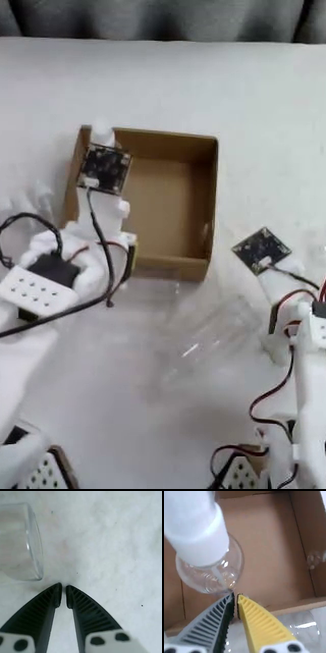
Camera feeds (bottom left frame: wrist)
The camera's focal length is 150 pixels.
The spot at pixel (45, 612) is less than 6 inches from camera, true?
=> yes
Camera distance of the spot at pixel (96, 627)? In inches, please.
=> The range from the camera to the spot at pixel (96, 627) is 3.5 inches.
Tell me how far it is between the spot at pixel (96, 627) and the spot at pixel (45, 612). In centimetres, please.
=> The distance of the spot at pixel (96, 627) from the spot at pixel (45, 612) is about 3.6 centimetres.
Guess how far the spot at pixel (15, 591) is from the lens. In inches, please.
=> From the lens, the spot at pixel (15, 591) is about 5.6 inches away.
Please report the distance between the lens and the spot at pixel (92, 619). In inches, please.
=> The distance between the lens and the spot at pixel (92, 619) is 3.7 inches.
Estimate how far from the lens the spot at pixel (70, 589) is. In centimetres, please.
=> The estimated depth of the spot at pixel (70, 589) from the camera is 13.1 centimetres.
